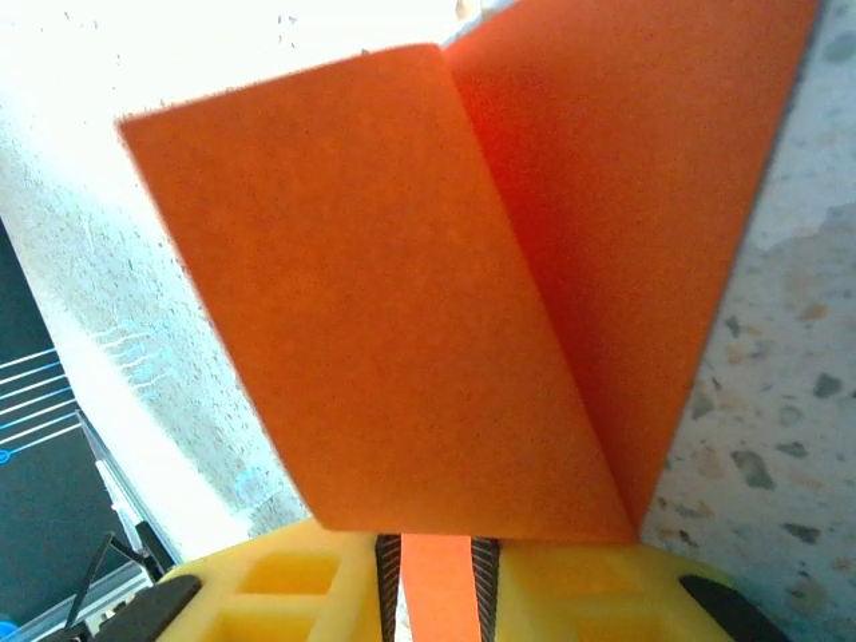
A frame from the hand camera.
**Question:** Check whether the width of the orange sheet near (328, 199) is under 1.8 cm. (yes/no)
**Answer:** no

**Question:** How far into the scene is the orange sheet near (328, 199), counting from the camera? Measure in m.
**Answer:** Around 0.054 m.

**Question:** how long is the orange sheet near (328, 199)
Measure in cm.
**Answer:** Roughly 5.6 cm.

